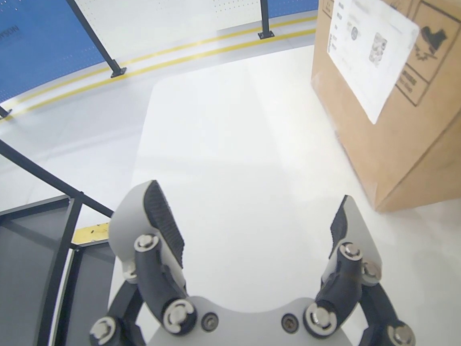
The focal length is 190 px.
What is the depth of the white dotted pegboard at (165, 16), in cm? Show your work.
Physical size ≈ 175.7 cm
Edges: (85, 16), (260, 16)
Size in pixels = 260 - 85 = 175 px
Depth = focal length · physical size / size in pixels = 190 · 175.7 / 175 = 190.8 cm
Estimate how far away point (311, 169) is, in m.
0.229
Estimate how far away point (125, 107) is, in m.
1.587
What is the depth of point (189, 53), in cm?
201.4
